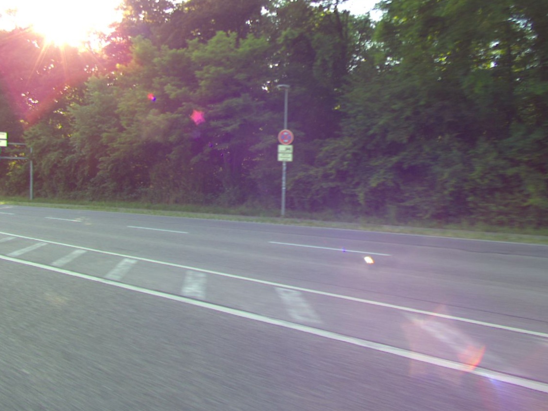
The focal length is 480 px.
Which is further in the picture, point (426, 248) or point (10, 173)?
point (10, 173)

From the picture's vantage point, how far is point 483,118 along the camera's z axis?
16.6 metres

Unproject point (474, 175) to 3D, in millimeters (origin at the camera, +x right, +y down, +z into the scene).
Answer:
(6461, -987, 16040)

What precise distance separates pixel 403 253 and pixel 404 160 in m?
8.64

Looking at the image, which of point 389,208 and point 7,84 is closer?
point 389,208

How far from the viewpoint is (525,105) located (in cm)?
1656

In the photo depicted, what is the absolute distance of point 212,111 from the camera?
926 inches

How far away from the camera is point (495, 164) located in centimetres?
1567

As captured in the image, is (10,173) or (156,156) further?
(10,173)

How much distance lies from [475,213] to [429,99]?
422cm

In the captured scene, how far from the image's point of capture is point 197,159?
27368 mm

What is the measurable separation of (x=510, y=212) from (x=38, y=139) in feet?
107

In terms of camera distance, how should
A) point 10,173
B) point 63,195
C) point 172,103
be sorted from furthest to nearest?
point 10,173
point 63,195
point 172,103

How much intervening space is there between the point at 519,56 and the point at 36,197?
35590mm

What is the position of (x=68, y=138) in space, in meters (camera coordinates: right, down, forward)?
(-16.10, -5.07, 36.63)

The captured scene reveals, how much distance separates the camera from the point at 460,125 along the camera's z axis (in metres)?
18.1

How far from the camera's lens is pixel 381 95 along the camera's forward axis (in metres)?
19.5

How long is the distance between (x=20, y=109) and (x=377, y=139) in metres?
33.9

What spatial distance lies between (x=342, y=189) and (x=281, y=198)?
3.90m

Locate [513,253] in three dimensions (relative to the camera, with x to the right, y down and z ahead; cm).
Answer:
(457, 88, 961)

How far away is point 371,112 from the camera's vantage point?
18.4 m

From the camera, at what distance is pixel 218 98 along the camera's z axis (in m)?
22.0

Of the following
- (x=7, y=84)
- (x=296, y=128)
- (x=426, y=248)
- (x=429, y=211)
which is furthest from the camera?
(x=7, y=84)
